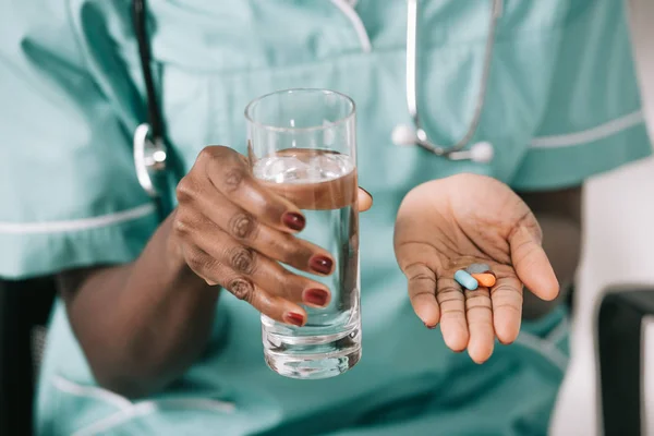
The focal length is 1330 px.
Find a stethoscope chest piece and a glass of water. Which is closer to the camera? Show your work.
Stethoscope chest piece: pixel (148, 159), depth ≈ 86.4 cm
Glass of water: pixel (330, 212), depth ≈ 63.2 cm
Depths: 63.2 < 86.4
Closer: glass of water
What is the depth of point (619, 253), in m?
1.267
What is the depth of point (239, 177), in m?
0.627
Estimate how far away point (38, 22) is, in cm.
87.6
